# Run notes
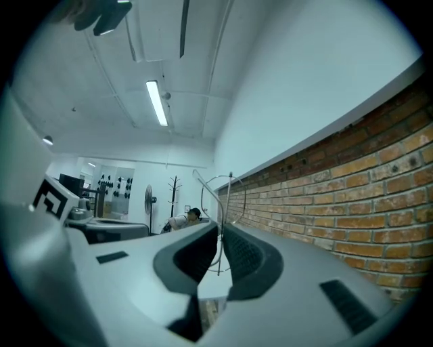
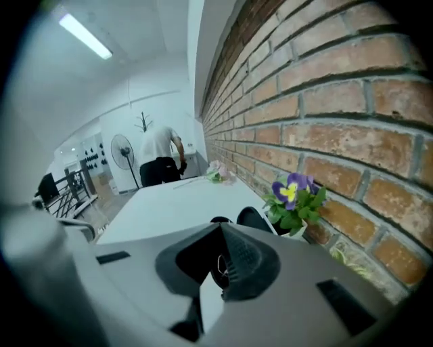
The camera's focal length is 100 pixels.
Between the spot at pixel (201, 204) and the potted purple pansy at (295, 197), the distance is 30.8 cm.
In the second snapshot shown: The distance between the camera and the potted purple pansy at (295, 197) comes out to 11.8 cm.
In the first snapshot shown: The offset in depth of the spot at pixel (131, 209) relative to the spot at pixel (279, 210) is 164.9 cm.
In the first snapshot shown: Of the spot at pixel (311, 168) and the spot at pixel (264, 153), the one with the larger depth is the spot at pixel (264, 153).
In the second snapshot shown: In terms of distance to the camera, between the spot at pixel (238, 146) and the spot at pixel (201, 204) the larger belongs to the spot at pixel (238, 146).
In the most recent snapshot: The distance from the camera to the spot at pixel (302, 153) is 16.8 cm.
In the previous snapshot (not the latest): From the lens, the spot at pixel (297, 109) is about 42.2 cm away.
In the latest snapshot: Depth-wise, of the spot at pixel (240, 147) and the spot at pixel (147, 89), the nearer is the spot at pixel (240, 147).
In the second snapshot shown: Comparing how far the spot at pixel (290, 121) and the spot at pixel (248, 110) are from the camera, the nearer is the spot at pixel (290, 121).
